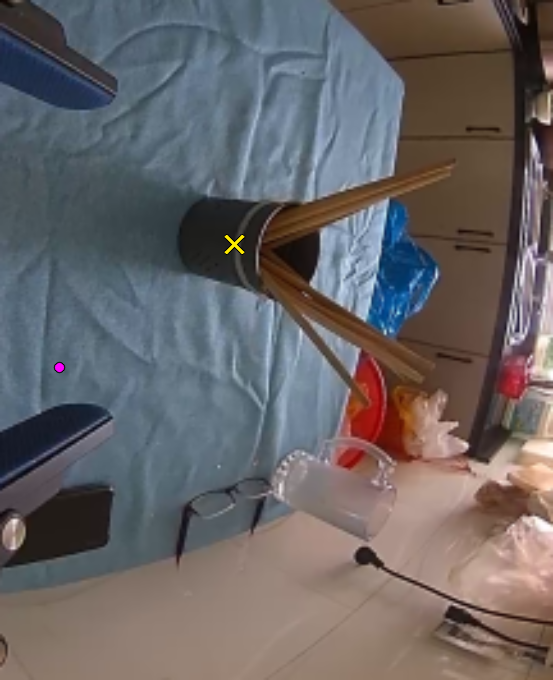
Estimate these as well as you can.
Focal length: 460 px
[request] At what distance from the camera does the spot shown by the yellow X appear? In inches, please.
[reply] 13.7
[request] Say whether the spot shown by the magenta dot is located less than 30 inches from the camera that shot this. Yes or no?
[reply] Yes.
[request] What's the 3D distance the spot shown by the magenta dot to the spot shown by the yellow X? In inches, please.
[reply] 6.7
